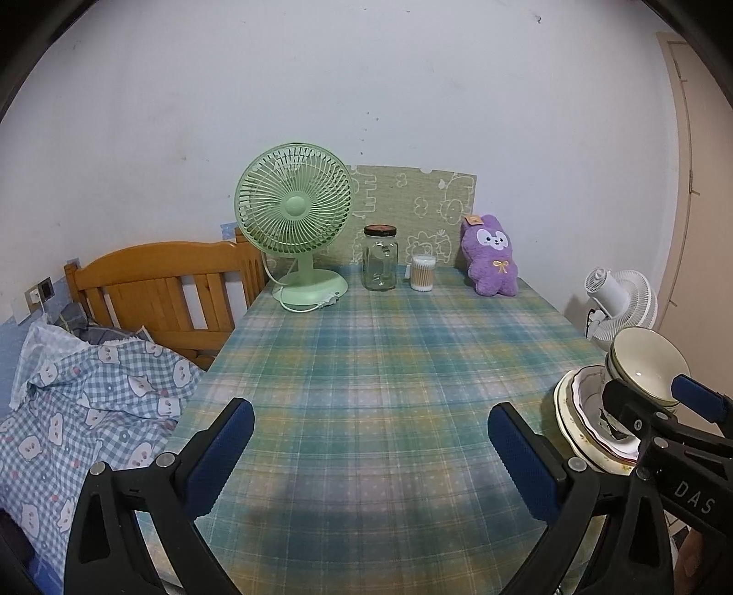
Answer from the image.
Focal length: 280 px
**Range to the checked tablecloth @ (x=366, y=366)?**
about 40.4cm

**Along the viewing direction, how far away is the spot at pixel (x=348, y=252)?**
about 73.3cm

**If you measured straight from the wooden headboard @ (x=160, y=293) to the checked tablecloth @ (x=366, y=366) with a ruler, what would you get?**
about 75.3cm

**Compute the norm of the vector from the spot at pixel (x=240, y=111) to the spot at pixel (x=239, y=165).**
about 15.4cm

